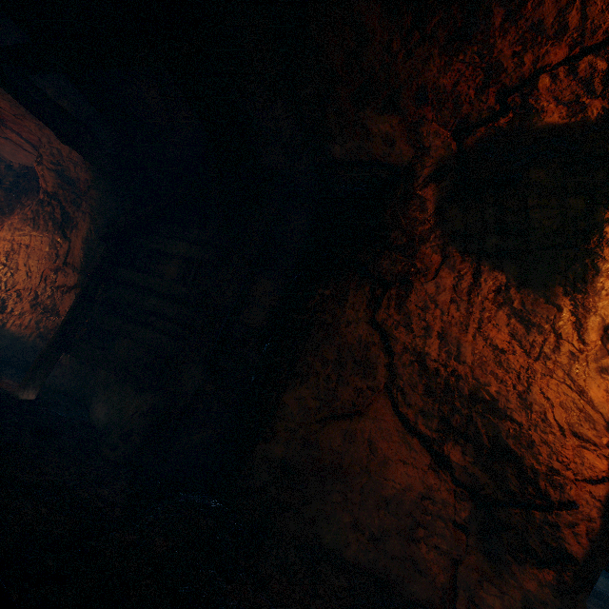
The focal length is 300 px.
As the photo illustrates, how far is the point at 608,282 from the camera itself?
3.06 meters

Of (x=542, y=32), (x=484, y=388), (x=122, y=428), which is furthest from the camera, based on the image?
(x=122, y=428)

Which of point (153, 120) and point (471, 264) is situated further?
point (153, 120)

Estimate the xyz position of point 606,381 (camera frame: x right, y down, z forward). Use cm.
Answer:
(298, 75, 300)

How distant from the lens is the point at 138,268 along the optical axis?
5586mm

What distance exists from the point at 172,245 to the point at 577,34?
5.14 meters

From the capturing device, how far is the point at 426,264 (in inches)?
153

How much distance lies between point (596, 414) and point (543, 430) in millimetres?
518

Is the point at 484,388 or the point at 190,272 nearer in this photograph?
the point at 484,388

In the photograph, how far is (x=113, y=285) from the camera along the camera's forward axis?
5523 mm

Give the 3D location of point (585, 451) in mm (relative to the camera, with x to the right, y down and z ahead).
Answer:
(2657, 1389, 2877)

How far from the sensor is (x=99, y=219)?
590 cm

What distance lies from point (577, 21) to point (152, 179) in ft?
18.8

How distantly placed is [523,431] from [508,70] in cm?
329

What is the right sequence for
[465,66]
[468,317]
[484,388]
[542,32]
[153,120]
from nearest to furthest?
[542,32], [465,66], [484,388], [468,317], [153,120]

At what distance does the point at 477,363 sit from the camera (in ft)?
11.1

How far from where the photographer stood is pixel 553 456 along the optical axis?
290cm

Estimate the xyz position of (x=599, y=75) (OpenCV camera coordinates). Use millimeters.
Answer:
(2253, -1745, 2322)

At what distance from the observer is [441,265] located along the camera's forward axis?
12.7 ft

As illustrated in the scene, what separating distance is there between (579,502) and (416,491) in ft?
4.71

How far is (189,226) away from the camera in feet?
18.1

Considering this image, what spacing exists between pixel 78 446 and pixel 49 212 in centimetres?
558

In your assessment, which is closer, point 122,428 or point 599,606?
point 122,428
